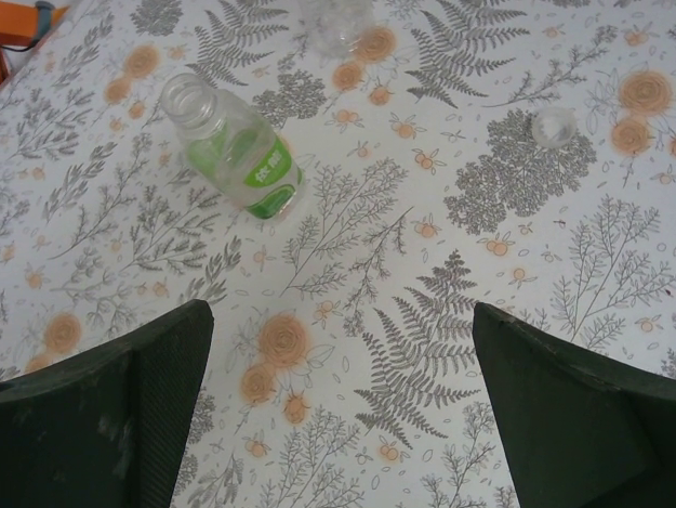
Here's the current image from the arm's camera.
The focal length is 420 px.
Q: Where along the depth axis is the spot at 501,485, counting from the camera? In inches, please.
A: Roughly 12.1 in.
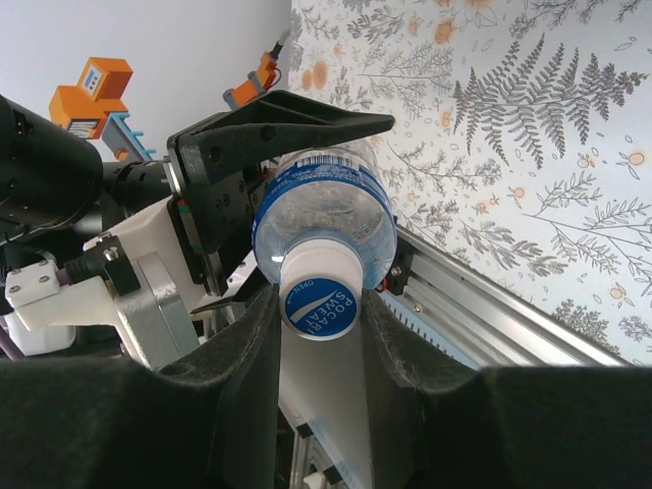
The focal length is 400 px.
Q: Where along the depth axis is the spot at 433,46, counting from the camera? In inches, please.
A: Roughly 15.7 in.
